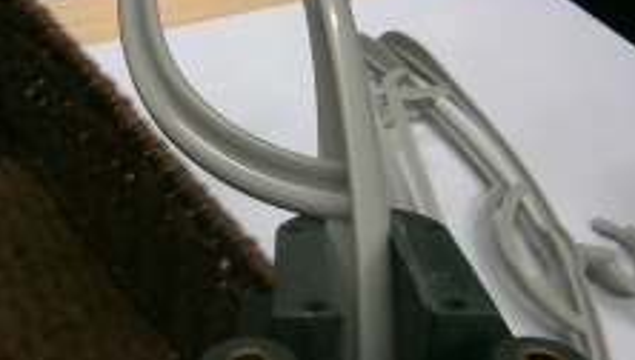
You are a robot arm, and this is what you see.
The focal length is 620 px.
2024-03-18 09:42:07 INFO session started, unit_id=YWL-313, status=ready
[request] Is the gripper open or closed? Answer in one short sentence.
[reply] The gripper is closed around an object.
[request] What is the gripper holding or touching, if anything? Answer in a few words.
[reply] A light grey plastic hanger
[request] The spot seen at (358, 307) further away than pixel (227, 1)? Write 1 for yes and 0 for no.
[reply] 0
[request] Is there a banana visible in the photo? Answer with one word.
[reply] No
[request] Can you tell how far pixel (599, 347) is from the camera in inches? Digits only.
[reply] 14.3
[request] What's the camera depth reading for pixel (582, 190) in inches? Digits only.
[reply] 19.2
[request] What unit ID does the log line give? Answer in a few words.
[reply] YWL-313
